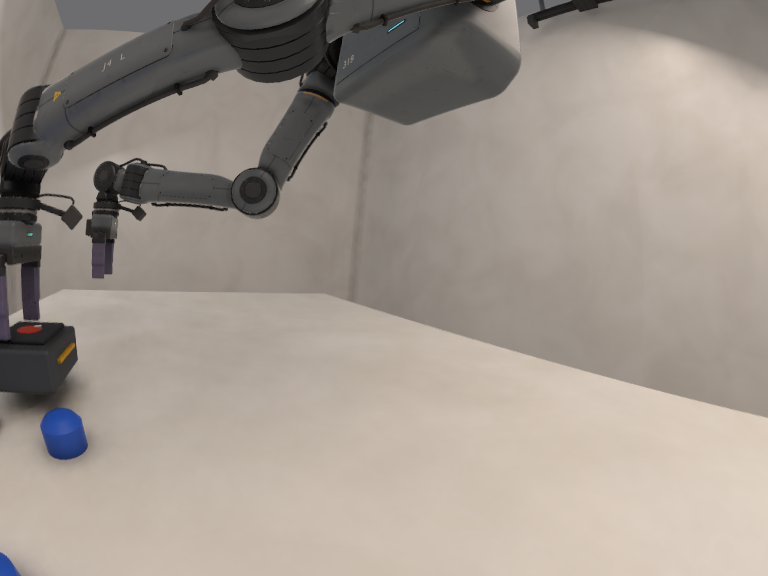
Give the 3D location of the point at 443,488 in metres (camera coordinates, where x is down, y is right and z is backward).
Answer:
(0.187, 0.056, -0.266)

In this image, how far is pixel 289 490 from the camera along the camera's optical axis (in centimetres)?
24.3

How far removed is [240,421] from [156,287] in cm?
222.8

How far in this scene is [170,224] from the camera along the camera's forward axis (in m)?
2.015

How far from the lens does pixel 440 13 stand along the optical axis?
0.318m

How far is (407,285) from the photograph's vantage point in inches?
94.40

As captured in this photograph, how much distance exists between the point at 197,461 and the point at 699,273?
5.285 feet

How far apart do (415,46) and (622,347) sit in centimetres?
144.2

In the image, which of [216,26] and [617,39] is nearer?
[216,26]

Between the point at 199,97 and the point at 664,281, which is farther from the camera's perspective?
the point at 199,97

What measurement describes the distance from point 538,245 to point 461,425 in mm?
1411

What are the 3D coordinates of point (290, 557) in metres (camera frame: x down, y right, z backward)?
(0.185, -0.064, -0.168)

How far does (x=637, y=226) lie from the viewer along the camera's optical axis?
1.134m

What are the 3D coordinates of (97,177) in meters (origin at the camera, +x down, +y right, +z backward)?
(-0.237, -0.614, -0.492)

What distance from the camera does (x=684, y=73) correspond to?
32.14 inches

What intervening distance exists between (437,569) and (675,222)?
4.964 feet

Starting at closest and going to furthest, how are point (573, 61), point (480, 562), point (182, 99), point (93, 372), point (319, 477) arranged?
1. point (480, 562)
2. point (319, 477)
3. point (93, 372)
4. point (573, 61)
5. point (182, 99)

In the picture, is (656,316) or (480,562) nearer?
(480,562)

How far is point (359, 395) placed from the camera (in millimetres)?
474

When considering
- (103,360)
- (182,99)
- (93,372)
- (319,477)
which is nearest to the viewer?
(319,477)

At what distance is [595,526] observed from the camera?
0.190 meters

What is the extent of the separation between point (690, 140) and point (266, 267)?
2.814 m

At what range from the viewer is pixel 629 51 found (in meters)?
1.014
